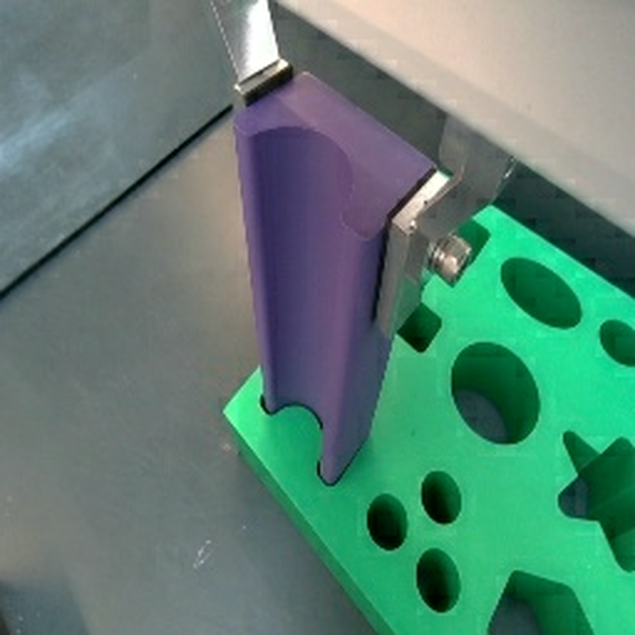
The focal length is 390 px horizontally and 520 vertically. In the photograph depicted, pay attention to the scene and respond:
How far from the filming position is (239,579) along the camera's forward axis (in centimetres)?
24.0

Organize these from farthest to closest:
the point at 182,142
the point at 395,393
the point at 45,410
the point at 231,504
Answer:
the point at 182,142 > the point at 45,410 > the point at 231,504 > the point at 395,393

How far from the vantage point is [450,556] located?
0.642 ft

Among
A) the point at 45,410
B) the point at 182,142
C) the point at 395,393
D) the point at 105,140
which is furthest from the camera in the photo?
the point at 182,142

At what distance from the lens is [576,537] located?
7.75 inches

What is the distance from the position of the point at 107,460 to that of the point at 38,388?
8.3 centimetres

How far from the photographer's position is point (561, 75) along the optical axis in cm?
6.2

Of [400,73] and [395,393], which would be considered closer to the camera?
[400,73]

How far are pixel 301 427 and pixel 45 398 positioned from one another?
21.4 cm

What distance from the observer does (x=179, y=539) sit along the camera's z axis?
0.824ft

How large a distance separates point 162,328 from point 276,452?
0.155 m

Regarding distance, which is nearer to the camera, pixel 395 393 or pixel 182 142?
pixel 395 393

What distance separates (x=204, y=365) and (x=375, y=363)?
185 millimetres

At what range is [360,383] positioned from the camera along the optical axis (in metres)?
0.159

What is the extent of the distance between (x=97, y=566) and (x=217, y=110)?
0.361 metres

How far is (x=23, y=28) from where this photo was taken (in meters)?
0.358

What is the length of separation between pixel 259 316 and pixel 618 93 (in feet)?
0.456

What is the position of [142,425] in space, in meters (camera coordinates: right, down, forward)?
(-0.125, 0.061, 0.288)

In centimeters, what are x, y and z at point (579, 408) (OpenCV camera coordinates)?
(15.9, 4.0, 22.7)

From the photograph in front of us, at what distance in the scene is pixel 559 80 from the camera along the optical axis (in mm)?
62

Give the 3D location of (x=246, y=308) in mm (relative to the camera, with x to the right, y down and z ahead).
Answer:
(-54, -5, 331)

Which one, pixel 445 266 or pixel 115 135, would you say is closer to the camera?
pixel 445 266

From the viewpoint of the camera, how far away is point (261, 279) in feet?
0.526
